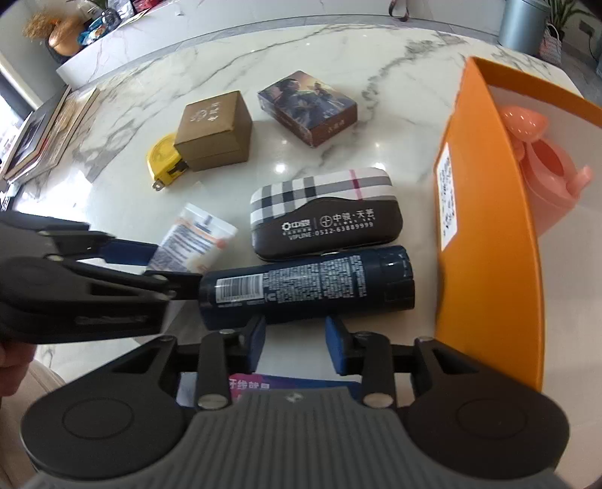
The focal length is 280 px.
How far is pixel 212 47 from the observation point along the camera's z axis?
0.368 meters

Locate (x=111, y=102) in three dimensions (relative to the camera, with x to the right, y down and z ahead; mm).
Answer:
(-334, -274, 376)

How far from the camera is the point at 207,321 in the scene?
17.1 cm

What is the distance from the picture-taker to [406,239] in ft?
0.638

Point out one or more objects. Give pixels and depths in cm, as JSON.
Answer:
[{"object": "dark bottle", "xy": [307, 286], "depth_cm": 16.2}]

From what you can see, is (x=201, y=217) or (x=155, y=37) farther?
(x=155, y=37)

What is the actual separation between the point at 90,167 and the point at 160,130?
0.126m

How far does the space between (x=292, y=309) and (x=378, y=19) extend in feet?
5.207

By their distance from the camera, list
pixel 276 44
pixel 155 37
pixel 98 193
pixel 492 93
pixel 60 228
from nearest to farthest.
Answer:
1. pixel 492 93
2. pixel 60 228
3. pixel 98 193
4. pixel 276 44
5. pixel 155 37

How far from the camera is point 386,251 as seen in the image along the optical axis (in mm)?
165

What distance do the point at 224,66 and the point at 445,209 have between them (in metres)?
0.351

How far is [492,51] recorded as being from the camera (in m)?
0.272

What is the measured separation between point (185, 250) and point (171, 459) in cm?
16.7

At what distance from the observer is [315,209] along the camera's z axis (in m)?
0.191

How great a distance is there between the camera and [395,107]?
0.802 ft

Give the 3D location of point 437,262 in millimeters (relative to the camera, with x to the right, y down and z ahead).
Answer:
(101, 6, 184)

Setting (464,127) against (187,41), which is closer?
(464,127)

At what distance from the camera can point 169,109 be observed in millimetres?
311
